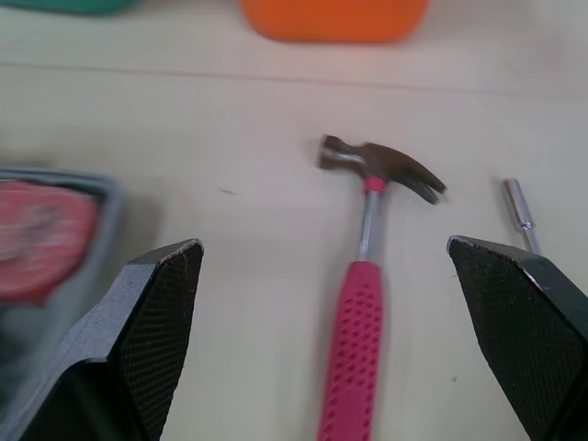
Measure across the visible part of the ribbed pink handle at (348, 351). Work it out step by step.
True span ≈ 2.1 cm
Edge pixels: (331, 350), (379, 355)
Apparent span = √((379 − 331)² + (355 − 350)²) = 48 px
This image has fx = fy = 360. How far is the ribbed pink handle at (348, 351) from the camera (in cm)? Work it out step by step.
Depth = focal length × true span ÷ apparent span = 360 × 2.1 ÷ 48 = 15.8 cm
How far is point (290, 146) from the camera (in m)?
0.227
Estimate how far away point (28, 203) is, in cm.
16.8
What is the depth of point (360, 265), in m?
0.179
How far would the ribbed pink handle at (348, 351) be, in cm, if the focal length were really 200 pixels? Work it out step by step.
Depth = focal length × true span ÷ apparent span = 200 × 2.1 ÷ 48 = 8.8 cm
